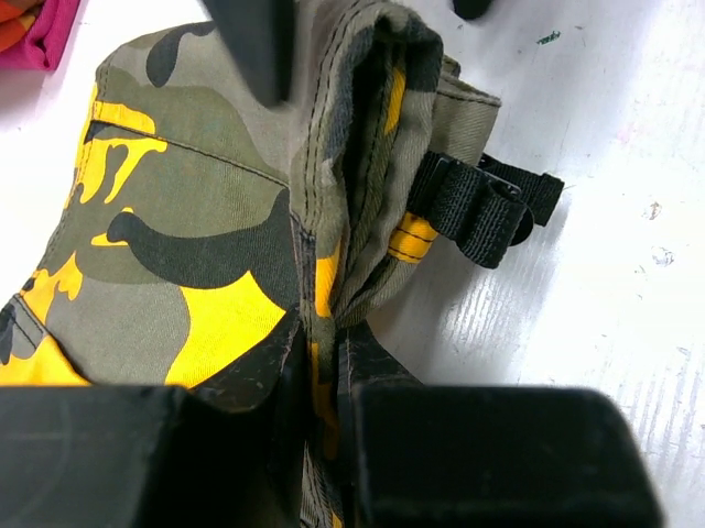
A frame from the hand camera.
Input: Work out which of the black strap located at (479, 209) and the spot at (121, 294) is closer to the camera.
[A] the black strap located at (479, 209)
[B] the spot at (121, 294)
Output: [A] the black strap located at (479, 209)
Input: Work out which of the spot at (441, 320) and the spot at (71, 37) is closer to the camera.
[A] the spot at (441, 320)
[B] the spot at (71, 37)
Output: [A] the spot at (441, 320)
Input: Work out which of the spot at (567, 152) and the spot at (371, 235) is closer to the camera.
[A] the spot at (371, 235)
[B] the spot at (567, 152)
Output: [A] the spot at (371, 235)
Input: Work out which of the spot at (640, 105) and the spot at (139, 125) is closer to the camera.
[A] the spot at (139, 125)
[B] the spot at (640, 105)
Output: [B] the spot at (640, 105)
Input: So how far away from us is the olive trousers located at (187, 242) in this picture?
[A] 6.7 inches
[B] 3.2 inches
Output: [A] 6.7 inches
